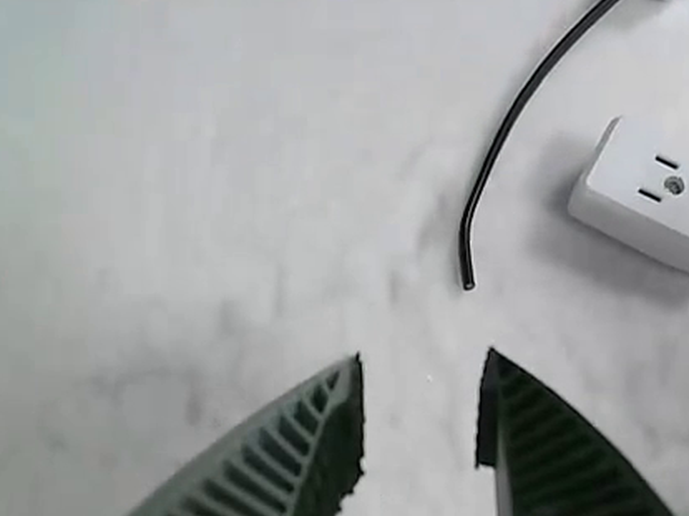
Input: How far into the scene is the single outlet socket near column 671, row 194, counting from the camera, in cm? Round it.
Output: 21 centimetres.
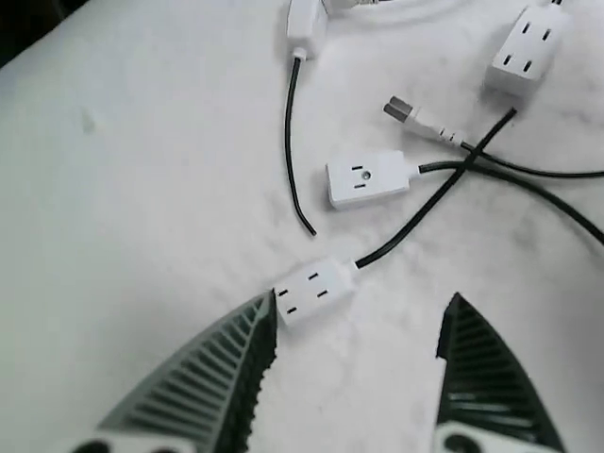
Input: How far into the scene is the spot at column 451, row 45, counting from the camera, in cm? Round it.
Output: 28 centimetres.
